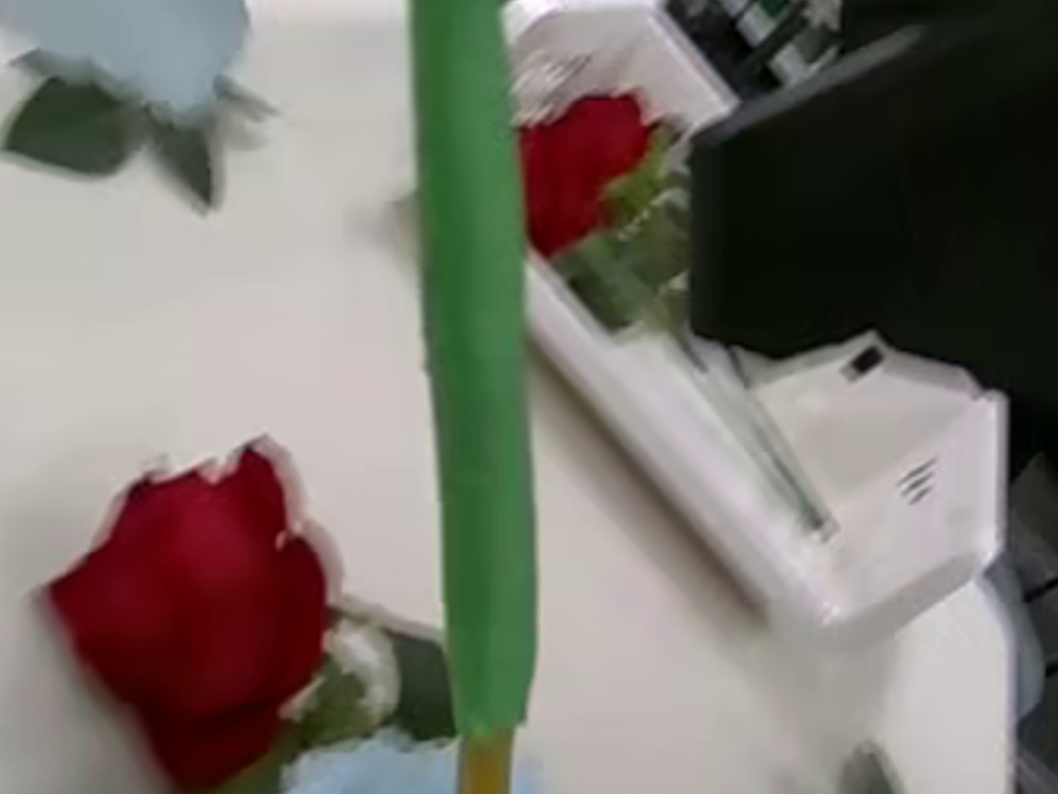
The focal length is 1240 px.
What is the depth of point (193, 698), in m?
0.33
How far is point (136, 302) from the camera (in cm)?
46.3
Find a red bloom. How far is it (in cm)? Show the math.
Position in the image: (205, 610)
Endpoints: (138, 485), (269, 746)
Span in the image = sqrt((269 - 138)^2 + (746 - 485)^2) = 292 px
True span ≈ 8.0 cm
Depth = focal length * true span / span in the image = 1240 * 8.0 / 292 = 34.0 cm
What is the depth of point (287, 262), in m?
0.55
